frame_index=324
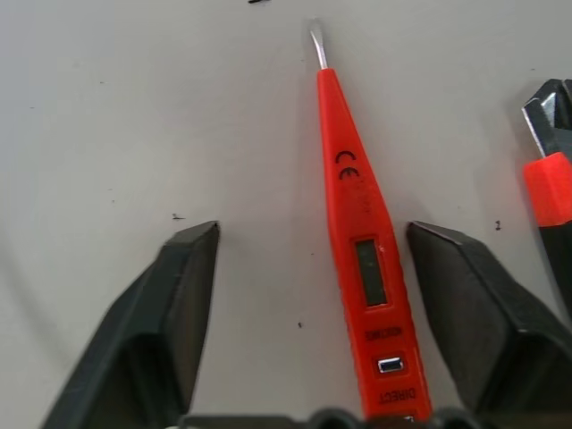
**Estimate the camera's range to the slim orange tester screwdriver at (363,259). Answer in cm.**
9.3 cm.

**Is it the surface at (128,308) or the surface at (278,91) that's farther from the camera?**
The surface at (278,91).

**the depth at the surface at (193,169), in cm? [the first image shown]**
10.7 cm.

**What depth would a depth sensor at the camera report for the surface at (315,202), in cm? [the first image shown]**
10.2 cm.

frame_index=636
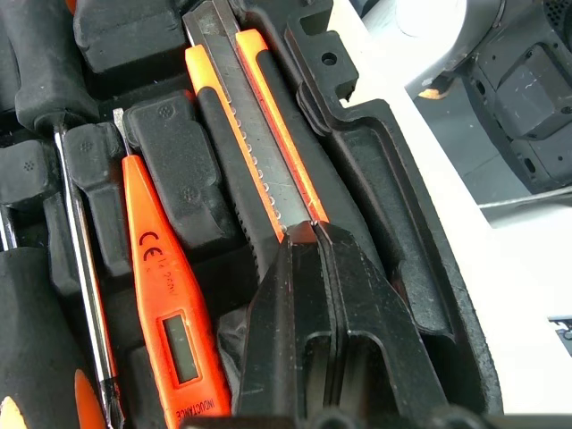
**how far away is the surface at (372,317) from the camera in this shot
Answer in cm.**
6.2 cm.

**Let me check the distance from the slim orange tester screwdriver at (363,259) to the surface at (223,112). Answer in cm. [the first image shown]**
6.0 cm.

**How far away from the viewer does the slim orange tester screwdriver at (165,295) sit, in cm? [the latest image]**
9.7 cm.

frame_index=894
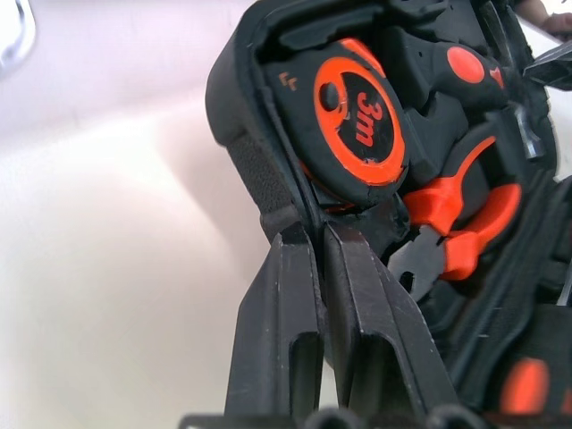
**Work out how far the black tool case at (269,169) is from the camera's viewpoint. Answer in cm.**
8.9 cm.

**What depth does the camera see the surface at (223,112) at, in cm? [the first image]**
10.7 cm.

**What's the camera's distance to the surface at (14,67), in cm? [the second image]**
12.5 cm.

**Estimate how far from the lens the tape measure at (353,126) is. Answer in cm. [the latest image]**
10.0 cm.

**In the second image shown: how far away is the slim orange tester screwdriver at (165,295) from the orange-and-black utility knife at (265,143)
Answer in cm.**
5.4 cm.

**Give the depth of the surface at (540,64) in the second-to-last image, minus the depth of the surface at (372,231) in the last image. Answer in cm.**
13.6 cm.

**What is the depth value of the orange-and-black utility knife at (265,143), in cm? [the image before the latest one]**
11.1 cm.

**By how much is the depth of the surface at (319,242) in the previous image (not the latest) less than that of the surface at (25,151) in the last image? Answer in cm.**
7.3 cm.

